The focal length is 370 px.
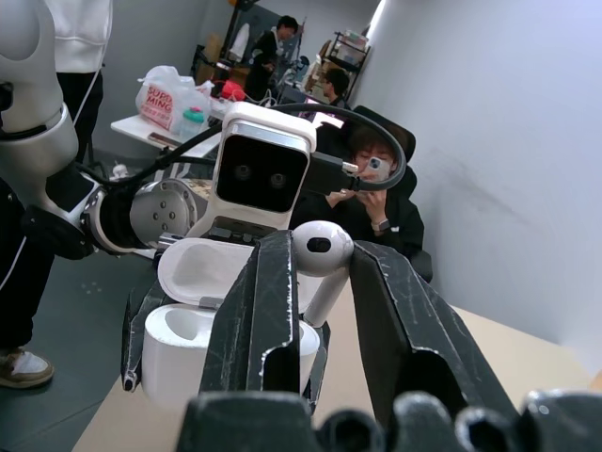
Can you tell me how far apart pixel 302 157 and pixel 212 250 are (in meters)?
0.056

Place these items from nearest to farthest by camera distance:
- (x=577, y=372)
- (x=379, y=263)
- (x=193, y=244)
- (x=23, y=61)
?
(x=379, y=263) < (x=193, y=244) < (x=23, y=61) < (x=577, y=372)

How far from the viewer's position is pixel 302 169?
16.7 centimetres

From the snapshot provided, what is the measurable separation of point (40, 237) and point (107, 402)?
14.8cm

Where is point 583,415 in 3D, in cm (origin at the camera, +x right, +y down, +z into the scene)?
(3.4, 2.3, 4.4)

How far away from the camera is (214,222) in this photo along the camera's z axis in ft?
0.615

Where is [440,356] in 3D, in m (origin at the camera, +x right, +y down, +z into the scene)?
(0.023, 0.021, 0.058)

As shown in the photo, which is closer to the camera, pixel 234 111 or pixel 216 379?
pixel 216 379

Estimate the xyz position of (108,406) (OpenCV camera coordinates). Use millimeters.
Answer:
(-148, 142, 290)

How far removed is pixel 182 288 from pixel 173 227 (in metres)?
0.161

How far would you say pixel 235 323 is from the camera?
0.062 m

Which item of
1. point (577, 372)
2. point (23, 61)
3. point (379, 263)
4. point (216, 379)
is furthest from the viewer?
point (577, 372)

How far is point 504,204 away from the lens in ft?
3.467

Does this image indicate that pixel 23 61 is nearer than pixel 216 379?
No

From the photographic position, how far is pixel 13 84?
0.232 metres

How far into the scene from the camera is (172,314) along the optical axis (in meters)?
0.117

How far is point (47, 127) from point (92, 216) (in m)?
0.077

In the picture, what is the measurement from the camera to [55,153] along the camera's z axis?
0.281 meters

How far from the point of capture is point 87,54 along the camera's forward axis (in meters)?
0.823

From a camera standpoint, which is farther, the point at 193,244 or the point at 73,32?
the point at 73,32

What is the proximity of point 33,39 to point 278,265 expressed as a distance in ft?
0.830

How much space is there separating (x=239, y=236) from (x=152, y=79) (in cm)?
138.6

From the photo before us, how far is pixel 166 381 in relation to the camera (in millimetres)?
100
